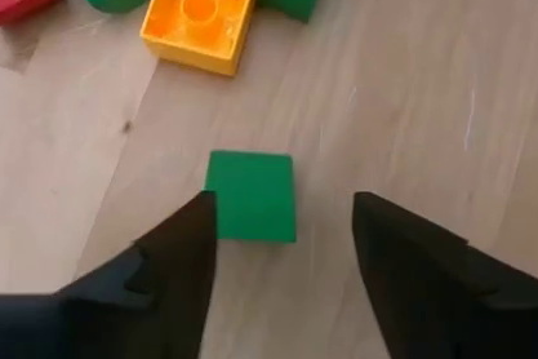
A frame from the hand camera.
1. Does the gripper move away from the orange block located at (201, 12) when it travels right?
yep
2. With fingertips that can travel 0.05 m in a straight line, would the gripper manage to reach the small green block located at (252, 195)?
yep
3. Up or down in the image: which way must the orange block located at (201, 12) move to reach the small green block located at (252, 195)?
down
